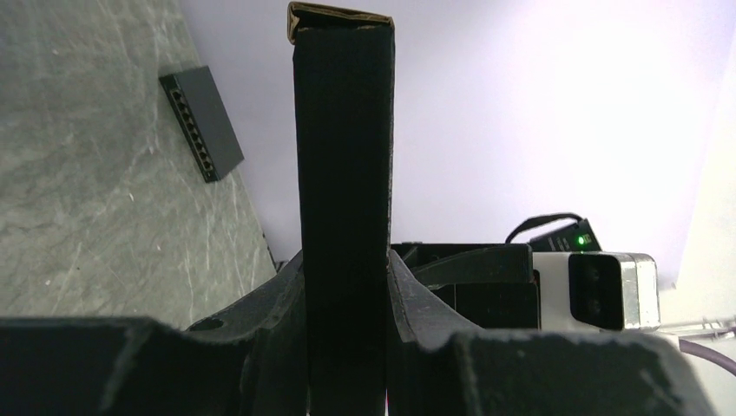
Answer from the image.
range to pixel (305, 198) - 10 centimeters
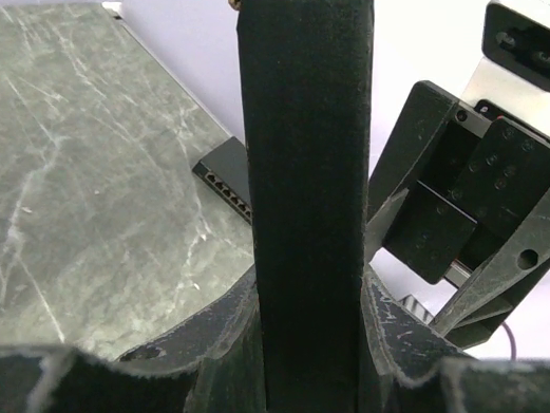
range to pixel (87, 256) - 49 centimeters
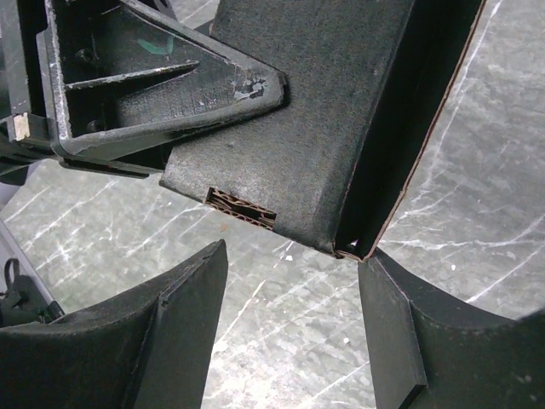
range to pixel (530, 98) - 38 centimeters
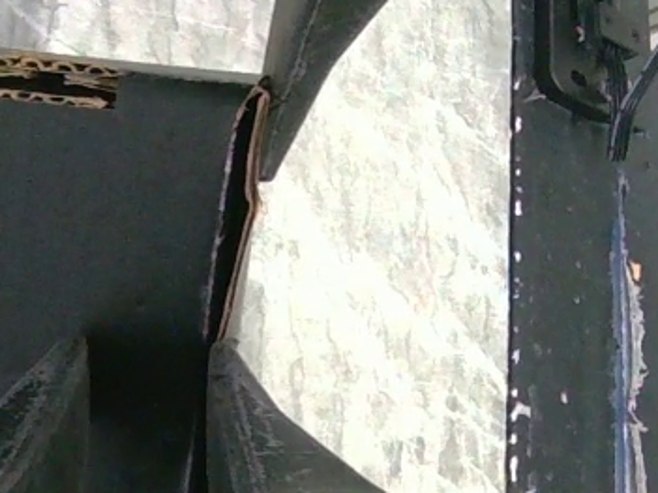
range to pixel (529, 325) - 34 centimeters
